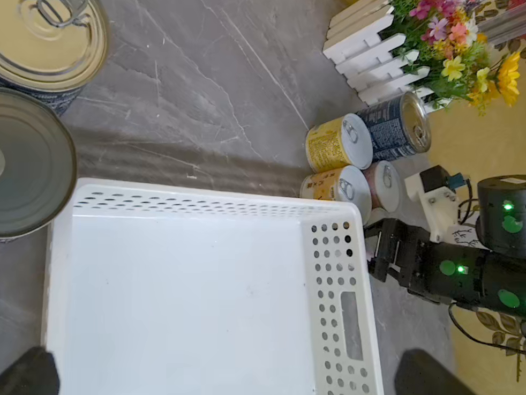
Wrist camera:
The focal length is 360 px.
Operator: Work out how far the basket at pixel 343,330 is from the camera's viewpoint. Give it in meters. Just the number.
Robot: 0.419
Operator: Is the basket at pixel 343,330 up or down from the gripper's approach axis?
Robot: down
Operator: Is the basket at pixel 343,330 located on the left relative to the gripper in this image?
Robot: No.
